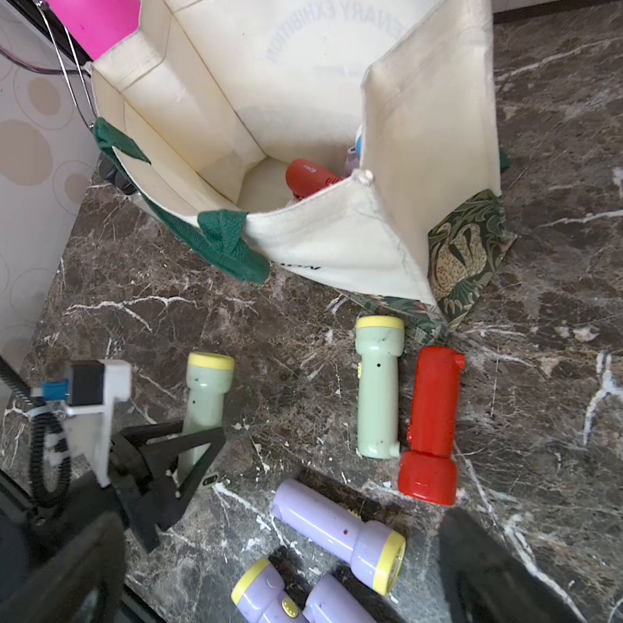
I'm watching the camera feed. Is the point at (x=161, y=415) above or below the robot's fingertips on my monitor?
Above.

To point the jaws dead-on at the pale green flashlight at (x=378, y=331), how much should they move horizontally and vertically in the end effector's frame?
Right by 88 mm; down by 68 mm.

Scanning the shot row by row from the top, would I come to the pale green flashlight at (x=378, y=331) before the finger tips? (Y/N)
Y.

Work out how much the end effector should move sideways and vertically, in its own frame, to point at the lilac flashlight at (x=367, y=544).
Right by 70 mm; down by 199 mm.

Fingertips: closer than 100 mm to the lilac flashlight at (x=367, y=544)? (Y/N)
N.

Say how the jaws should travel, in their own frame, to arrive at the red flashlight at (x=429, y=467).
Right by 118 mm; down by 140 mm; forward by 153 mm.

